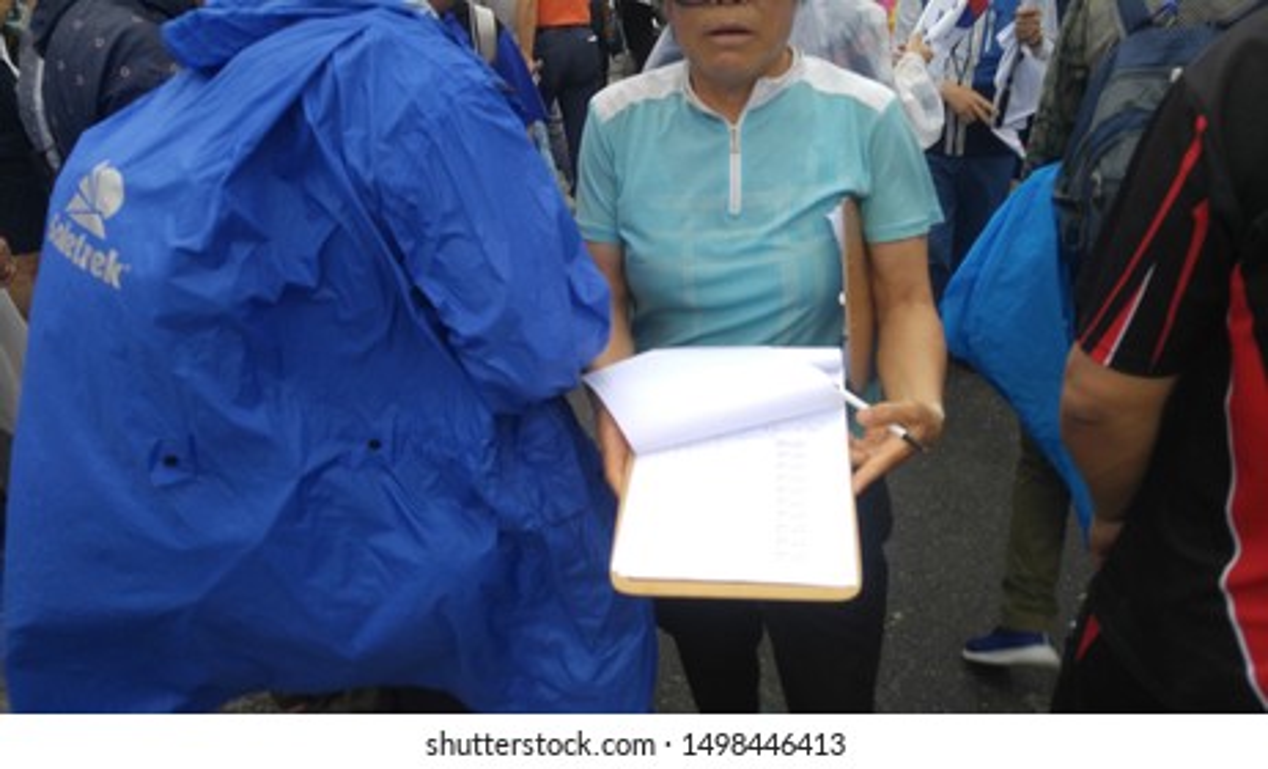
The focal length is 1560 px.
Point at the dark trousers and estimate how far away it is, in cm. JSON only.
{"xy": [797, 638], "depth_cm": 196.2}
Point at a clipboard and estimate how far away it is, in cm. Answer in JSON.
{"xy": [742, 492], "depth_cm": 159.8}
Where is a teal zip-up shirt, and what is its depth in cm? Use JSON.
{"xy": [745, 199], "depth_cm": 186.1}
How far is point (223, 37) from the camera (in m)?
1.609
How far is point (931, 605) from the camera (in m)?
2.804
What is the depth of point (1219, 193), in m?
1.375
